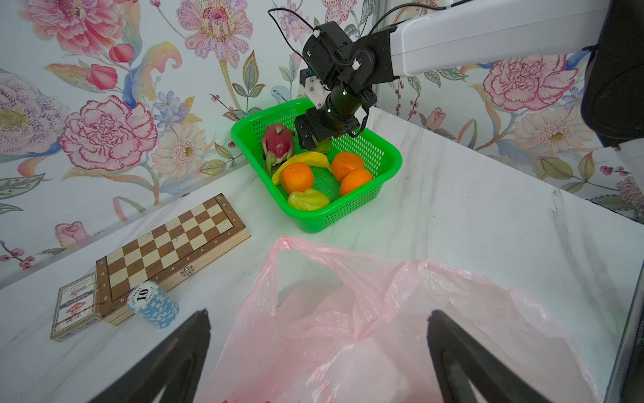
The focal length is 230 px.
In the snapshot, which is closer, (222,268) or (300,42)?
(222,268)

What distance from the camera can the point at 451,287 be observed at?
22.8 cm

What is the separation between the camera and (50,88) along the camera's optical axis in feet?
1.224

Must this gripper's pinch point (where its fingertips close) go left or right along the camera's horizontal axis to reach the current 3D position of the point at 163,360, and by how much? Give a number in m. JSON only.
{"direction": "left", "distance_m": 0.046}

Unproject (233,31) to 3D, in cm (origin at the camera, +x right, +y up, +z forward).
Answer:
(-18.9, 34.0, 50.0)

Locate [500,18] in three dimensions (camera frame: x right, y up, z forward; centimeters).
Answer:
(17.3, 15.6, 21.3)

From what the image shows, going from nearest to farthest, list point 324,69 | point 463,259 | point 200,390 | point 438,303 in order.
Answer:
point 438,303
point 200,390
point 324,69
point 463,259

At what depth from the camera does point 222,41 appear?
49.6 cm

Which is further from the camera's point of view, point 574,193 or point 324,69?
point 574,193

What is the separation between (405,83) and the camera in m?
0.745

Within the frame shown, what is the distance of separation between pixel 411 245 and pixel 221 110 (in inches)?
20.70

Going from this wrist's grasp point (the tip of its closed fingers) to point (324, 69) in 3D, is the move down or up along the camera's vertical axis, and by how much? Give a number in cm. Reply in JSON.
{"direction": "up", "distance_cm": 24.1}

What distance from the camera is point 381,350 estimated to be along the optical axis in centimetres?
31.7

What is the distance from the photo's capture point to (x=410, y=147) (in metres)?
0.623

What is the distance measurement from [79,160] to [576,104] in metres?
1.009

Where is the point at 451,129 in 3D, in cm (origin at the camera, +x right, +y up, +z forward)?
(40.8, 19.0, 69.4)

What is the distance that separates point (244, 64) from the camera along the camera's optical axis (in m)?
0.550

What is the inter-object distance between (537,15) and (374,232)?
1.114 ft

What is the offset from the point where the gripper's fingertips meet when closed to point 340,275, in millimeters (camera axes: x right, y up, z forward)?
(25, -33, 161)

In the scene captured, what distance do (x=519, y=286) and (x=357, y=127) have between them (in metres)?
0.373

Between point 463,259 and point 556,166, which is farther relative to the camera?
point 556,166

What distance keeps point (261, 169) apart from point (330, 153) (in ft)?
0.758

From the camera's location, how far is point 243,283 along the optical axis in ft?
1.292

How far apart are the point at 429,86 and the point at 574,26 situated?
1.801 feet

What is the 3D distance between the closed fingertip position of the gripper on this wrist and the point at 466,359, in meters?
0.053

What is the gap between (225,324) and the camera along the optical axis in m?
0.351

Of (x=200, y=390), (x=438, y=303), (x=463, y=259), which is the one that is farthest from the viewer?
(x=463, y=259)
